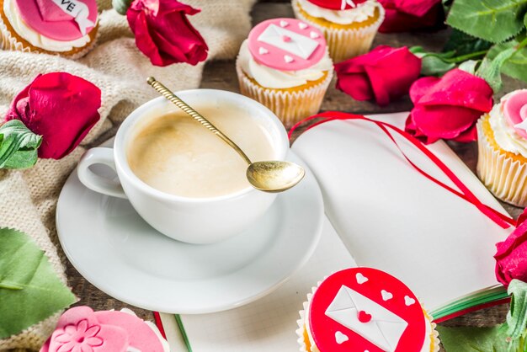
width of the cupcake at [285, 68] in scene (cm):
6.5
farther one between the white saucer at [185, 264] and the cupcake at [285, 68]:
cupcake
range to the white coffee cup at [181, 207] (cm):
52.7
